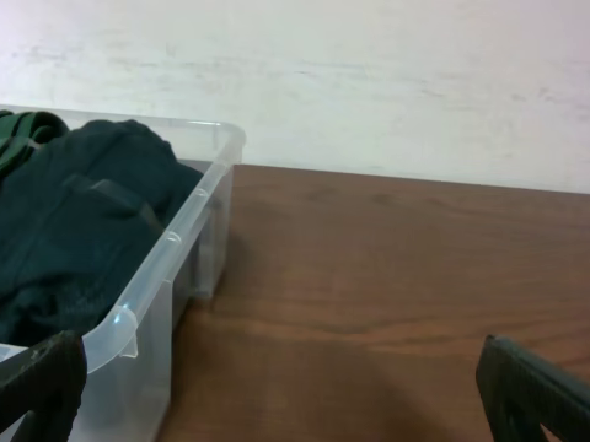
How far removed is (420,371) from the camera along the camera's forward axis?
303mm

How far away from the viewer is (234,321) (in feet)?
1.10

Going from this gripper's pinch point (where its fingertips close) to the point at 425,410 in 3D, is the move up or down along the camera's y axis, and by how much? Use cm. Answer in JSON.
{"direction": "down", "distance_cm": 9.6}

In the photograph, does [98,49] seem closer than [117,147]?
No

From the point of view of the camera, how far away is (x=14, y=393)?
70 millimetres

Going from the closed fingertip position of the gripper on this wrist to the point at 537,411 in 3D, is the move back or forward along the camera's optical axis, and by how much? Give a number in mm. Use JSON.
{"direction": "back", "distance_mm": 18}

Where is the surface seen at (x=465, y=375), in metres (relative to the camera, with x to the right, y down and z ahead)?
(0.128, 0.116, 0.303)

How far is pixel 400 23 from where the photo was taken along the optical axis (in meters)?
0.52

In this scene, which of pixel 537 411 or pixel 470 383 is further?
pixel 470 383

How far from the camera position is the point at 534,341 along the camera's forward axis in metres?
0.34

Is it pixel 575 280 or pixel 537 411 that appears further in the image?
pixel 575 280

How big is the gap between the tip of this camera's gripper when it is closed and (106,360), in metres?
0.08

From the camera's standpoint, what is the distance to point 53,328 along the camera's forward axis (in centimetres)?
18.9

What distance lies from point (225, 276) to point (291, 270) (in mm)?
66

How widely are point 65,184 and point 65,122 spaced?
5.69 inches

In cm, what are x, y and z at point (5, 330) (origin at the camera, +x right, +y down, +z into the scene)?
(-13.4, 5.1, 17.8)

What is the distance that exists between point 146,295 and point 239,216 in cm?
31.5

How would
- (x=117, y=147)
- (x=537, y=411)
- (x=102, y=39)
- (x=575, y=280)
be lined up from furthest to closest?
1. (x=102, y=39)
2. (x=575, y=280)
3. (x=117, y=147)
4. (x=537, y=411)

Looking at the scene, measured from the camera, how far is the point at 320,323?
339mm

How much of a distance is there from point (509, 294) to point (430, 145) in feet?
0.90

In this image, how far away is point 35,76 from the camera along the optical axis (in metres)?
0.57

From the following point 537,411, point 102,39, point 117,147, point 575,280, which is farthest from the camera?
point 102,39

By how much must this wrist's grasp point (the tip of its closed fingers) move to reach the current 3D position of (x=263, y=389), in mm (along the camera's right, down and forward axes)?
(-19, 85, 186)

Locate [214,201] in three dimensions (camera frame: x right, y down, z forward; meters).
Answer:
(-0.061, -0.014, 0.299)

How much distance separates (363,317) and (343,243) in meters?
0.11

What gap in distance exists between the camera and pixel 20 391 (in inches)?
2.80

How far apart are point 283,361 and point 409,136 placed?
1.336 feet
